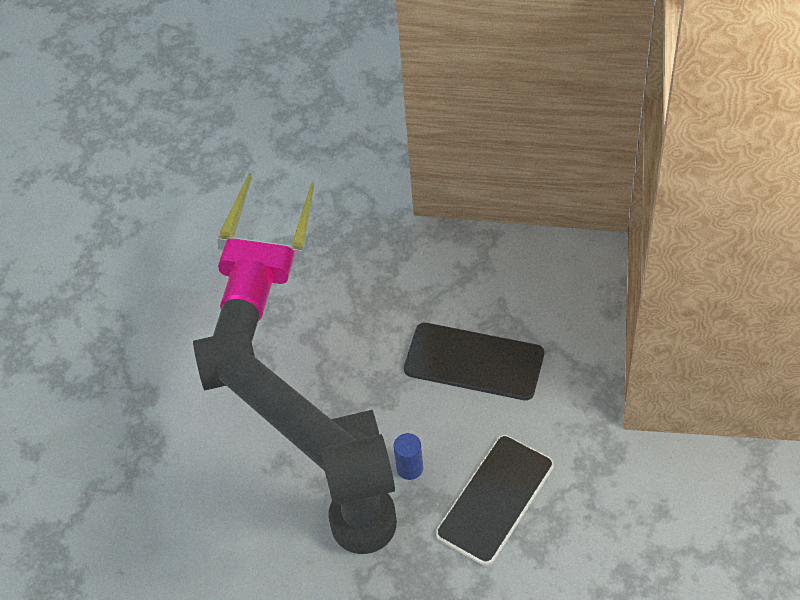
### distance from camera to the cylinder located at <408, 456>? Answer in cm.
158

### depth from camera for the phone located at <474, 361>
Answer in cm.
170

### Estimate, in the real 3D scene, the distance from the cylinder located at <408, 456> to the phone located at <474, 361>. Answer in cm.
17

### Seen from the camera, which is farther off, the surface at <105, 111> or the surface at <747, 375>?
surface at <105, 111>

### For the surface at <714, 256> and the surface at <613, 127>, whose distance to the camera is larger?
surface at <613, 127>

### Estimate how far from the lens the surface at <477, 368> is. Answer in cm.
170

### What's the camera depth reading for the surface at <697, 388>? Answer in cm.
156

